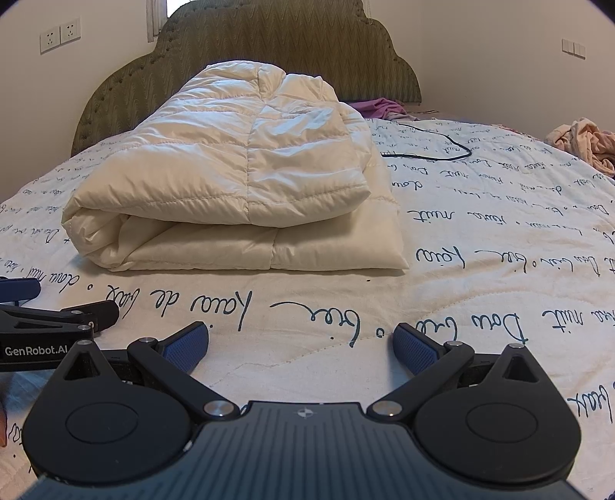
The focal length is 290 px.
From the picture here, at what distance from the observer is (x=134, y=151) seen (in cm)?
17.3

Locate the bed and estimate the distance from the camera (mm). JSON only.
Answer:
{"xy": [481, 246], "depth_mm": 198}

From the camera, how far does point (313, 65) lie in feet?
3.794

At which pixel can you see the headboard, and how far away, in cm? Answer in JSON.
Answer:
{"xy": [269, 46], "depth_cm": 98.9}

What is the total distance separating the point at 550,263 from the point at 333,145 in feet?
0.673

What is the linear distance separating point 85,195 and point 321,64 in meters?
1.401

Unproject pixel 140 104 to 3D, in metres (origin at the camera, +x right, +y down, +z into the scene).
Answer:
(-0.600, -0.568, 0.813)

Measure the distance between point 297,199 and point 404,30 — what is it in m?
2.040

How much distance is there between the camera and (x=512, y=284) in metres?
0.162

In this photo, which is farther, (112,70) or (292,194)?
(112,70)

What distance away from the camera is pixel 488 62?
4.042ft

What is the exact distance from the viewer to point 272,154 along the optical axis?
0.189m

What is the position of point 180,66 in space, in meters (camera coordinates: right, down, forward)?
(-0.467, -0.727, 0.828)

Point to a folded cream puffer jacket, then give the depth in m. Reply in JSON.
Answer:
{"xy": [246, 181], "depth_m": 0.182}

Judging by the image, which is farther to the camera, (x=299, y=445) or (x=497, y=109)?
(x=497, y=109)

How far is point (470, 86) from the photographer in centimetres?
143.1

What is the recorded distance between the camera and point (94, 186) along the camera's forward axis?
15.6cm

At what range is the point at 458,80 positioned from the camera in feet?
4.849

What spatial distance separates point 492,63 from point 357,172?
6.482ft
